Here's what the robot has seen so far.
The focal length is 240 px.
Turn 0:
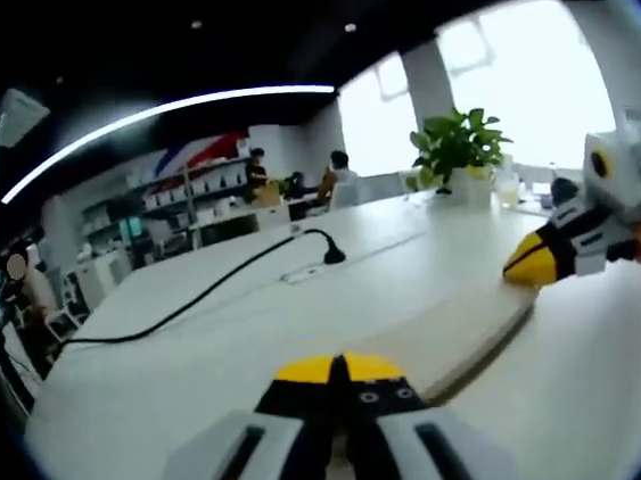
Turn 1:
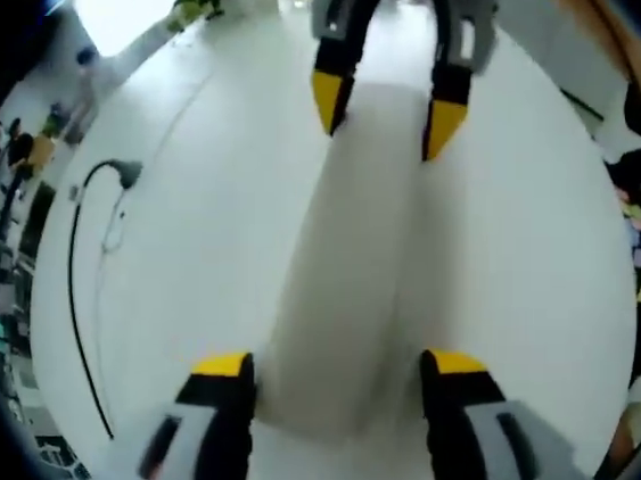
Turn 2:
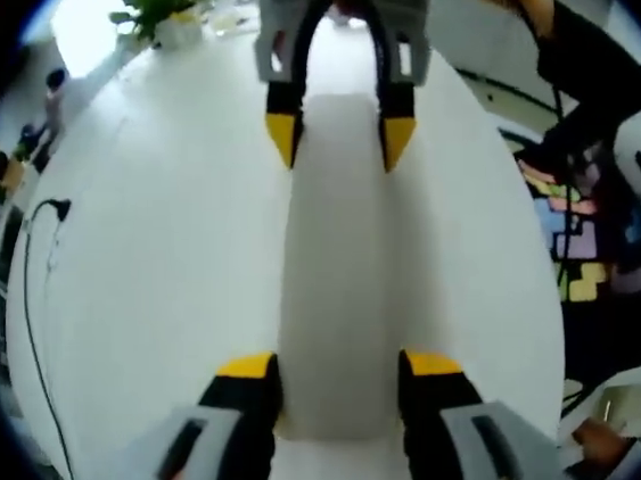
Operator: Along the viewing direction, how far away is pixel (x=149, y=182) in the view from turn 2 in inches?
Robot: Somewhere near 7.5 inches.
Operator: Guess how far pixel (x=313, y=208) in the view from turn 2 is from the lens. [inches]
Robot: Maybe 4.9 inches.
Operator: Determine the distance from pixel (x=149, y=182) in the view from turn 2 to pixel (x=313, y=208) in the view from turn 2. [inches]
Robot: My estimate is 7.4 inches.
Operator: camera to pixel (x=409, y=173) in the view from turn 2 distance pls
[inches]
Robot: It's 6.7 inches away.
